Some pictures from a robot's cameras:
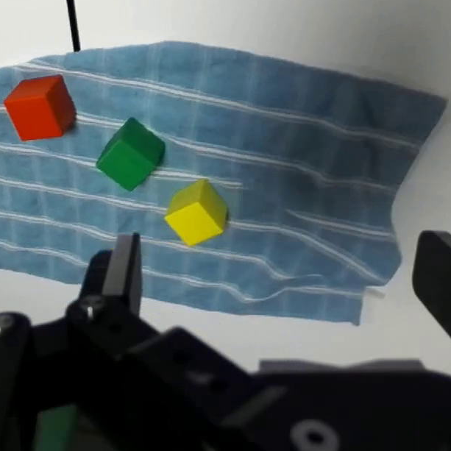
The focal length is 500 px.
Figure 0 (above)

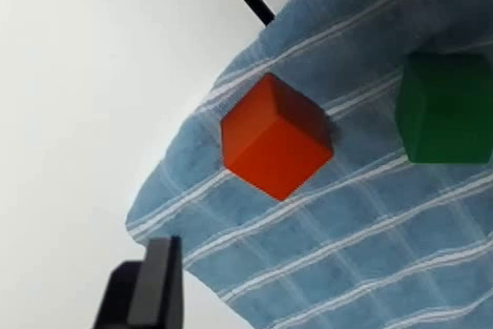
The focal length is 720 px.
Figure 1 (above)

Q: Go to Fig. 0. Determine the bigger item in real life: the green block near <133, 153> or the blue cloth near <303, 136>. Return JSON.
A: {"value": "blue cloth"}
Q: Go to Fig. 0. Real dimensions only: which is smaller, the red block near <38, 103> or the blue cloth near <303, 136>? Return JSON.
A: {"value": "red block"}
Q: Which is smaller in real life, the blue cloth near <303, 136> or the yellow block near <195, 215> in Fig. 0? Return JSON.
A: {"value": "yellow block"}
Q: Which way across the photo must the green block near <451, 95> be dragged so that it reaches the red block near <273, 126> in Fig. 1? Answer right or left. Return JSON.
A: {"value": "left"}
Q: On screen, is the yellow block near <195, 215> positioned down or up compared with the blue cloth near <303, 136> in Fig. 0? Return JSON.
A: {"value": "down"}
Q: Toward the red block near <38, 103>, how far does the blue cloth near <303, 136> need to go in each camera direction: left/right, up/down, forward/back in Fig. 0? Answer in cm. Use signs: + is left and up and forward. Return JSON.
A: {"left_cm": 28, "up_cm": 3, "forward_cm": -1}
